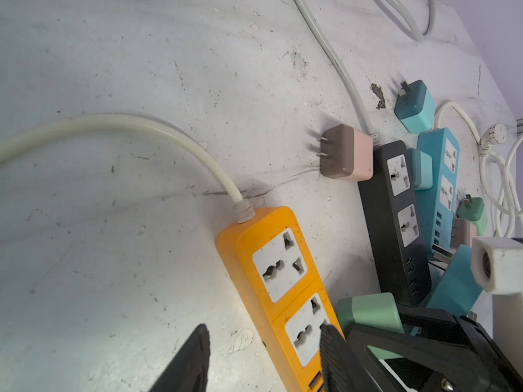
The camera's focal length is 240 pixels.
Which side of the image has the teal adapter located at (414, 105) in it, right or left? right
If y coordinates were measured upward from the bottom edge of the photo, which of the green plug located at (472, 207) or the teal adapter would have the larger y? the teal adapter
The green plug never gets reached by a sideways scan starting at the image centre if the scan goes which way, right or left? left
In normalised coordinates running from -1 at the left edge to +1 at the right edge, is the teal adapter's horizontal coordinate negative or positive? positive
